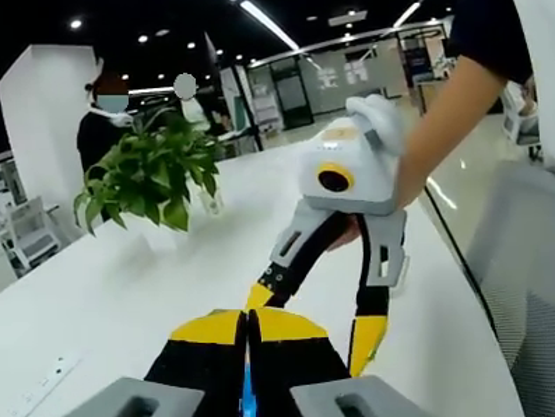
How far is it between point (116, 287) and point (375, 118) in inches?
24.49

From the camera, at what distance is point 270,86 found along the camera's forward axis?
5.324 meters

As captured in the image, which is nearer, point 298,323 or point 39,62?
point 298,323

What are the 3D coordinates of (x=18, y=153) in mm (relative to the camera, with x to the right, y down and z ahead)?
(-3087, -577, 2484)

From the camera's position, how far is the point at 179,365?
2.71 inches

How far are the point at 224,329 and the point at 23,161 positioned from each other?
3872 millimetres

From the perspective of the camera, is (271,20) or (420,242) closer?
(420,242)

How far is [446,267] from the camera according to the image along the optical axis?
1.258ft

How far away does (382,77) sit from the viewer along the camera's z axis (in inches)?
198.56

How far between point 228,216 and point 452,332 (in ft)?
2.275

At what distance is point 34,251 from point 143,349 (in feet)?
8.283

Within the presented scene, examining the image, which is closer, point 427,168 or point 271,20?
point 427,168

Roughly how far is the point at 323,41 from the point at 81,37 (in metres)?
4.449

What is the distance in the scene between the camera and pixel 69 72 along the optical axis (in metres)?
2.517

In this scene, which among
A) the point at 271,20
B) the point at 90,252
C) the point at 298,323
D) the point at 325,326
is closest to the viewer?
the point at 298,323

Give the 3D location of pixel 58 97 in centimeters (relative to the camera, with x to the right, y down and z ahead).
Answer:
(-237.3, -116.4, 238.2)

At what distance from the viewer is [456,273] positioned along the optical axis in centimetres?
36.2

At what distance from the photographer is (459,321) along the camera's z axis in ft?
0.941

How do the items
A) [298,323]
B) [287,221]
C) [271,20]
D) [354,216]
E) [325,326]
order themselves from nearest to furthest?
[298,323] < [354,216] < [325,326] < [287,221] < [271,20]

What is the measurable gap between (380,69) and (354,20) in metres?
1.106

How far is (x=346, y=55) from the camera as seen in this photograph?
5013 millimetres

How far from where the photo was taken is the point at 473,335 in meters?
0.258

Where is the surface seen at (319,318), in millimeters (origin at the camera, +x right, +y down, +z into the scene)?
(59, 150, 381)
